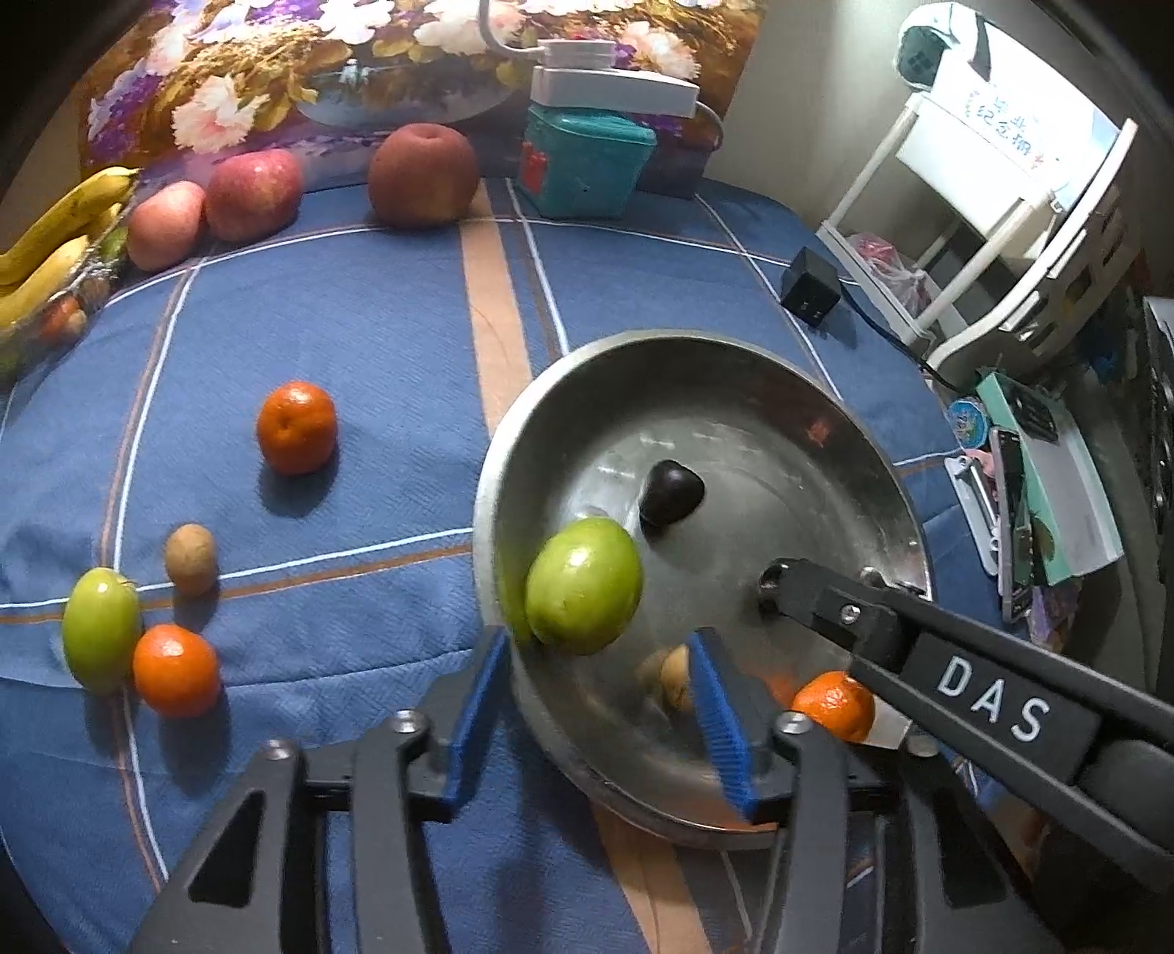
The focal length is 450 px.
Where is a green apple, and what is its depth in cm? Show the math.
Pixel: (585, 581)
Edges: (550, 645), (620, 525)
Apparent size = √((620 - 550)² + (645 - 525)²) = 139 px
True size ≈ 4.8 cm
Depth = focal length · true size / apparent size = 450 · 4.8 / 139 = 15.5 cm
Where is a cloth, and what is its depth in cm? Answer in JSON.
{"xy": [344, 604], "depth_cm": 14.8}
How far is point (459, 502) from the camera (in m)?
0.176
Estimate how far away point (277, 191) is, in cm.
18.3
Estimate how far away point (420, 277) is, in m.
0.219
